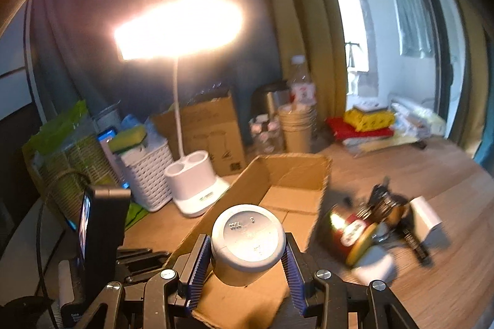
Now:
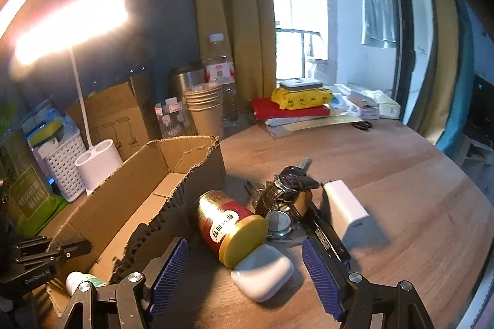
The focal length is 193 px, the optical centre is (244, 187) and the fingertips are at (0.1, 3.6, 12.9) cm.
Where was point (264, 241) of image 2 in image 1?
[372, 244]
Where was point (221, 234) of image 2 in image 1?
[352, 239]
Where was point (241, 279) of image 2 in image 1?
[362, 273]
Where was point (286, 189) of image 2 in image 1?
[393, 205]
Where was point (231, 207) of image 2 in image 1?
[355, 218]
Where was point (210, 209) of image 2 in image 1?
[340, 220]
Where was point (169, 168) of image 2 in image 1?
[271, 182]
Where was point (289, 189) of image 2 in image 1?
[395, 205]
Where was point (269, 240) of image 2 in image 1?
[374, 243]
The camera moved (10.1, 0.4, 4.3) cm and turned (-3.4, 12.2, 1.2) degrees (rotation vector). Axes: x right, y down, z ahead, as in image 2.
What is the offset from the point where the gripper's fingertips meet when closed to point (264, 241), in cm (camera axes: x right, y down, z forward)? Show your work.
Same point in image 1: (372, 244)
Lens distortion: too large to triangulate
Estimated depth ≈ 18.6 cm
Right of the camera ≈ 2.0 cm
Down from the camera ≈ 5.4 cm
Offset = (right, down, depth) − fingertips = (2.0, 5.4, 18.6) − (0.1, 3.6, 12.9) = (1.9, 1.8, 5.7) cm
If I closed now, would that point be between the fingertips? no
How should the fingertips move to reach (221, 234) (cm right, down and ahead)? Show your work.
Same point in image 1: (352, 239)
Lens distortion: too large to triangulate
Estimated depth ≈ 15.8 cm
Right of the camera ≈ -2.0 cm
Down from the camera ≈ 4.0 cm
Offset = (right, down, depth) − fingertips = (-2.0, 4.0, 15.8) − (0.1, 3.6, 12.9) = (-2.1, 0.4, 2.9) cm
If I closed now, would that point be between the fingertips? no
